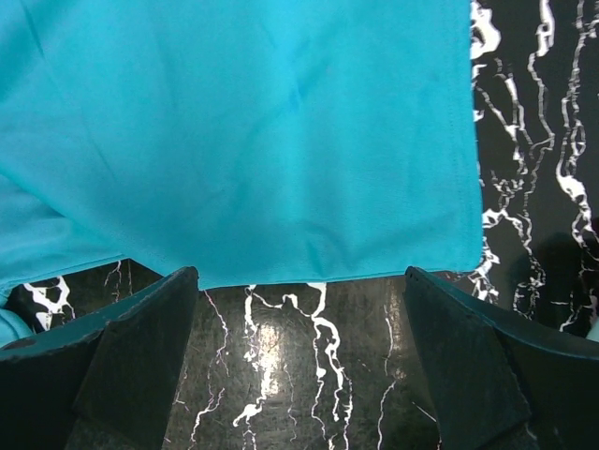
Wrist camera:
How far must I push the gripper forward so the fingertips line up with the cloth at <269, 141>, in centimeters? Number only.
12.0
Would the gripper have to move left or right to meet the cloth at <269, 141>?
left
